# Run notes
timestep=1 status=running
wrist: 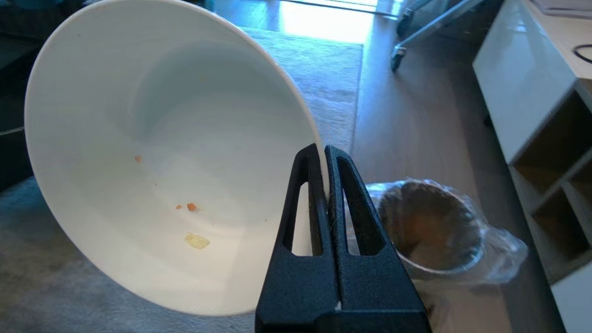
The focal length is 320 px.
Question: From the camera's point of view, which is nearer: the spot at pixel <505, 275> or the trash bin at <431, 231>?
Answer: the spot at pixel <505, 275>

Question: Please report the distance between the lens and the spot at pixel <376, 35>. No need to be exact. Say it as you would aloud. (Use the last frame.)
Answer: one hundred seventy-seven centimetres

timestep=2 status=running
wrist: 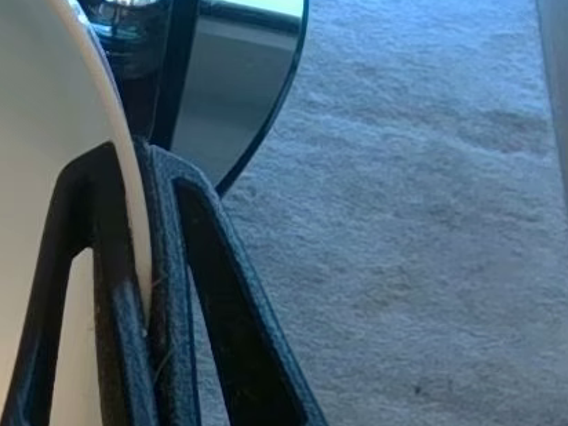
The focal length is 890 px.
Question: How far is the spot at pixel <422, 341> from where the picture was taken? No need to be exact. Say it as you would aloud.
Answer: one hundred five centimetres

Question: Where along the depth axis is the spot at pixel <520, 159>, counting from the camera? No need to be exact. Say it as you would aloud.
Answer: one hundred thirty-one centimetres

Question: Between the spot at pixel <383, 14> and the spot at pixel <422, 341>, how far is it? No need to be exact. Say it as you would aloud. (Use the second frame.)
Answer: sixty-three centimetres

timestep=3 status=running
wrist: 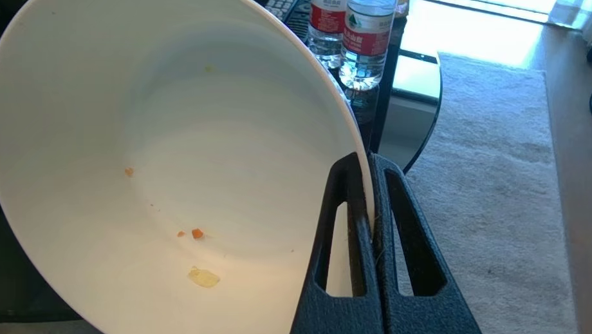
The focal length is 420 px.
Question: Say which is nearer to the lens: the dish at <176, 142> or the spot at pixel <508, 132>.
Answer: the dish at <176, 142>

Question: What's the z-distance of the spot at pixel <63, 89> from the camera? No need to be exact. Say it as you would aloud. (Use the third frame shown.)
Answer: fifteen centimetres

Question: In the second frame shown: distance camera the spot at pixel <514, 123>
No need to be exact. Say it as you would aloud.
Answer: one hundred thirty-six centimetres

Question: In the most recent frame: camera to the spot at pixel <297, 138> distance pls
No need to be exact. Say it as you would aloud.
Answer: sixteen centimetres

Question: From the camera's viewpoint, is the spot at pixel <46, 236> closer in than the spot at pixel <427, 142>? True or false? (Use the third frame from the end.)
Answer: true

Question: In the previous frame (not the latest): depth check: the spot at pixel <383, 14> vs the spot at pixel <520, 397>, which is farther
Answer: the spot at pixel <383, 14>

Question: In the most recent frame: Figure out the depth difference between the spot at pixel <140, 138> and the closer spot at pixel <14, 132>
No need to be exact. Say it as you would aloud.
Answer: three centimetres

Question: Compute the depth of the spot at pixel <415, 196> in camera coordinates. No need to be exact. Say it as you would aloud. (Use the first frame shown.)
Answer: sixty-seven centimetres

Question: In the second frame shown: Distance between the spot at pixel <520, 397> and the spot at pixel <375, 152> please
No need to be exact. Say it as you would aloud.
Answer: thirty-seven centimetres

